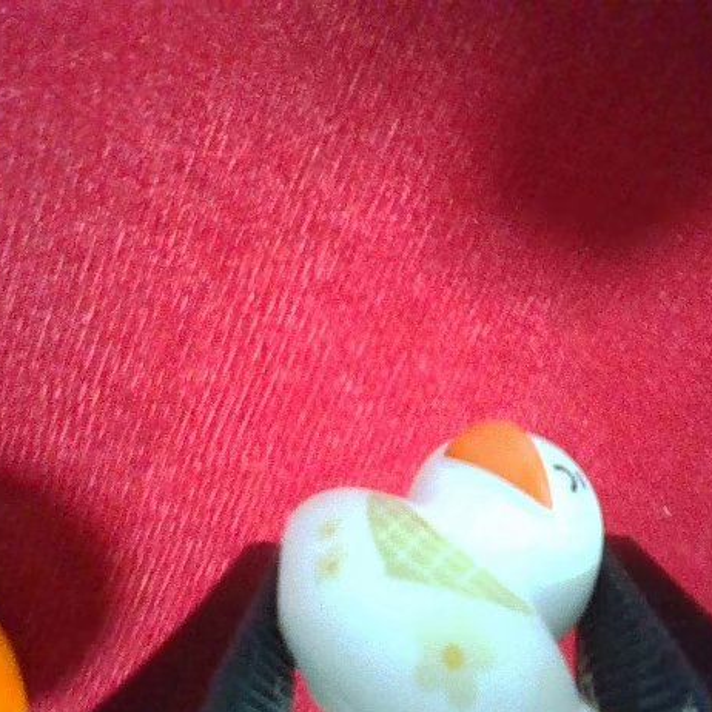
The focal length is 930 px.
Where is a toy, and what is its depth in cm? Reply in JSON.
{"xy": [427, 604], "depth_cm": 9.2}
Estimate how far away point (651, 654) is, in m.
0.092
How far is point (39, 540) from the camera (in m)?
0.222
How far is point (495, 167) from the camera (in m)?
0.187
